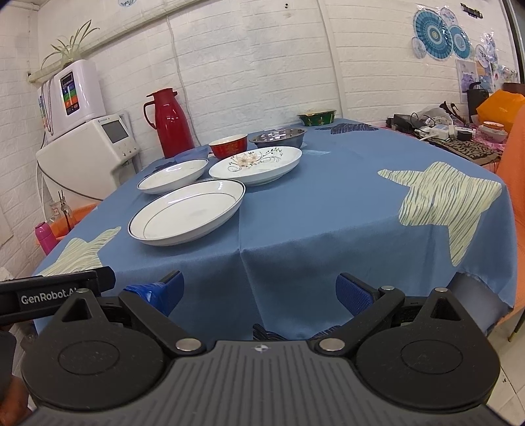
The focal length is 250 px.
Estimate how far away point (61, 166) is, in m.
0.777
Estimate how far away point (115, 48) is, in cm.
79.5
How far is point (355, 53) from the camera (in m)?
0.899
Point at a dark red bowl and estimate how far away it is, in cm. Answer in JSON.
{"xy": [232, 145], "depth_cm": 59.3}
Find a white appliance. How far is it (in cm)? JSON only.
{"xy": [70, 99], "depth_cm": 68.9}
